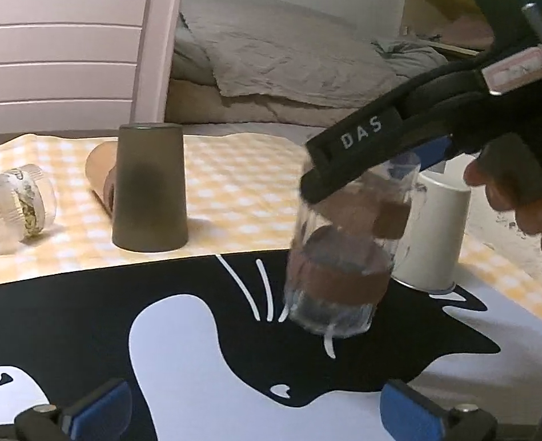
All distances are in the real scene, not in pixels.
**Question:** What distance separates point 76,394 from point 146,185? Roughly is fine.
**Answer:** 21 cm.

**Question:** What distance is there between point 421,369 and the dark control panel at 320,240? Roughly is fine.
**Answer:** This photo doesn't show any dark control panel.

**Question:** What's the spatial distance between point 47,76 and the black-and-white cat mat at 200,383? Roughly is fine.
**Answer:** 69 cm.

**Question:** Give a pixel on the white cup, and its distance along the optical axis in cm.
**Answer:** 437,234, 38 cm

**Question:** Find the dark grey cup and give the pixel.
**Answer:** 149,186

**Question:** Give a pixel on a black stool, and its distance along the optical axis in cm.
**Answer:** I'd need a view that shows the black stool, and this one doesn't.

